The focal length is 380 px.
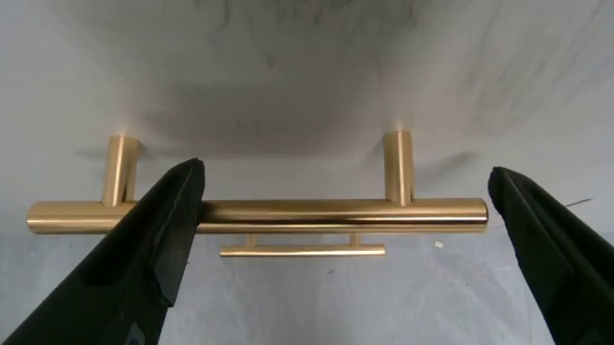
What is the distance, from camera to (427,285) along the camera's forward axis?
503 mm

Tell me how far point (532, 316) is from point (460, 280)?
0.344 ft

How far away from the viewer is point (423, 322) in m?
0.49

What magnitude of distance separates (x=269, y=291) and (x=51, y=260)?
0.32 m

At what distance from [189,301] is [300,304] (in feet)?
0.49

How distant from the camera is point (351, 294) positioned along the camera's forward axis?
50.4 centimetres

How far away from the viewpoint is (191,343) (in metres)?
0.50

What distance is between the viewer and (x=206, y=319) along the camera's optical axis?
50.5cm

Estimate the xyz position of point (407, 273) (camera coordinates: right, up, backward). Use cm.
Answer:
(13.9, -13.8, -50.7)

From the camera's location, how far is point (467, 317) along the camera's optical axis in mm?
491

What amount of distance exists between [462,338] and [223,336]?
319mm

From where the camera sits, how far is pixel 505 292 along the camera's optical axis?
49.6 centimetres

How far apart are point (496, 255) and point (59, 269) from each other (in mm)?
613

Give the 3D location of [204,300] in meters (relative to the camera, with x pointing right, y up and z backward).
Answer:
(-0.139, -0.174, -0.511)

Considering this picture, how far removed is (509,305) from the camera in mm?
491

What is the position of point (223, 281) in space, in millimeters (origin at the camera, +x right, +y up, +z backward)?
(-113, -149, -515)

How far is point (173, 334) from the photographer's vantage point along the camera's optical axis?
19.75 inches
